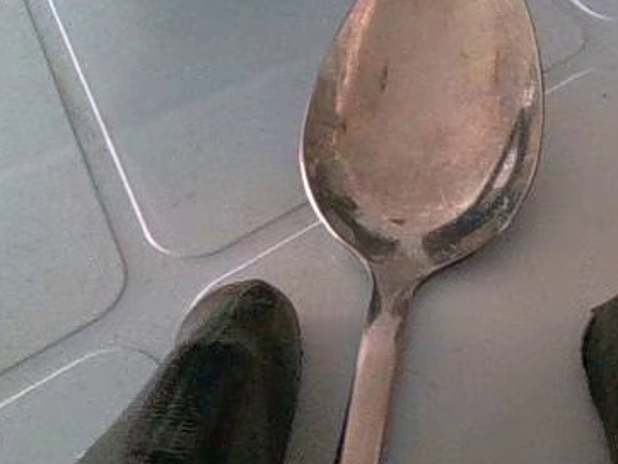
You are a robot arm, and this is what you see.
measured distance pixel (x=304, y=227) to the metal spoon at pixel (x=420, y=98): 0.030 m
3D dist pixel (x=127, y=377) to pixel (x=173, y=176): 0.039 m
camera-to-metal spoon at pixel (x=420, y=98) distance: 0.118 m
